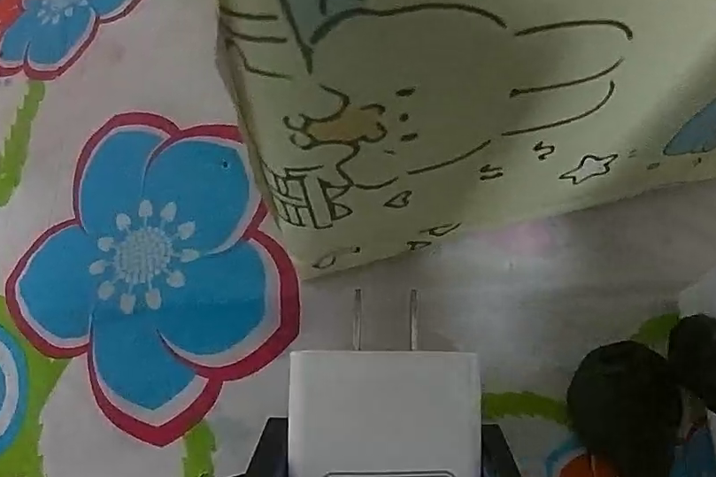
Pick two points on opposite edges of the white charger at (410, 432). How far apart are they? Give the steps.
Actual size ≈ 3.7 cm
Edges: (288, 432), (480, 432)
Size in pixels = 480 - 288 = 192 px
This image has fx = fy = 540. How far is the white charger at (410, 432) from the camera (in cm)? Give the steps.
Depth = focal length × actual size / size in pixels = 540 × 3.7 / 192 = 10.4 cm
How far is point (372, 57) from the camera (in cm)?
6.0
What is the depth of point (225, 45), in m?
0.057
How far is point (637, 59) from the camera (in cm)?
6.9
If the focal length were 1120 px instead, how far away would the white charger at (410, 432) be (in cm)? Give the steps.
Depth = focal length × actual size / size in pixels = 1120 × 3.7 / 192 = 21.6 cm
